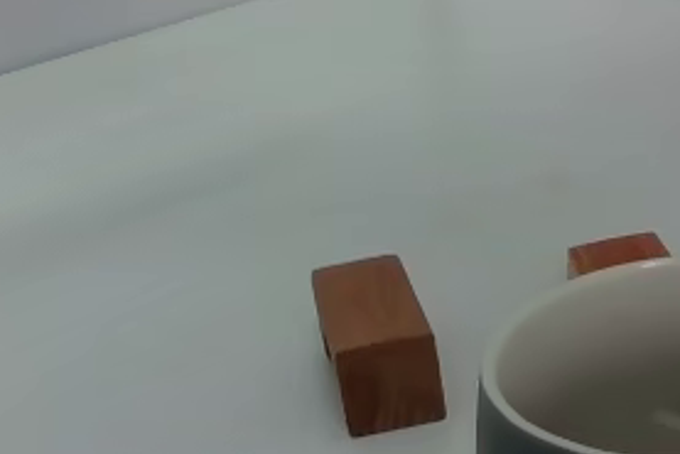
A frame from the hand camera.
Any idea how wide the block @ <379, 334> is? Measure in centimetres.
Maybe 3.0 cm.

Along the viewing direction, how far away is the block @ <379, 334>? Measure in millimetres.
Estimated at 427 mm.

